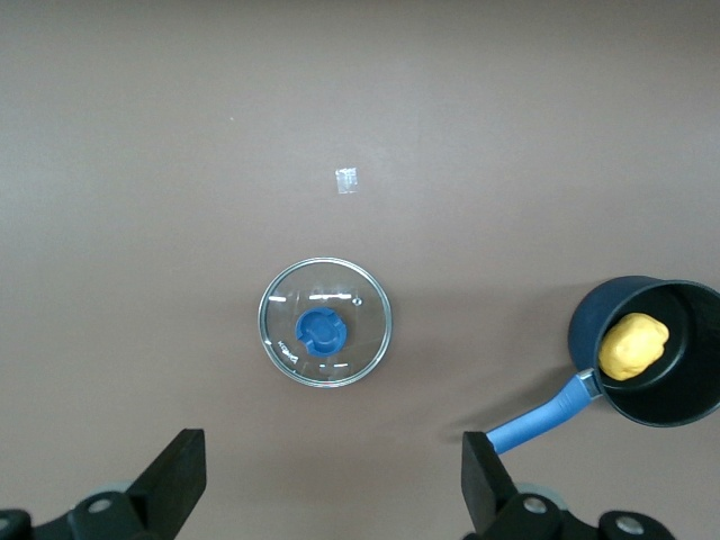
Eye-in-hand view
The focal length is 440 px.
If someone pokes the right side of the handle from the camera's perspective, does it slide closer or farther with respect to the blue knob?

Closer

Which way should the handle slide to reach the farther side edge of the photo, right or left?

Left

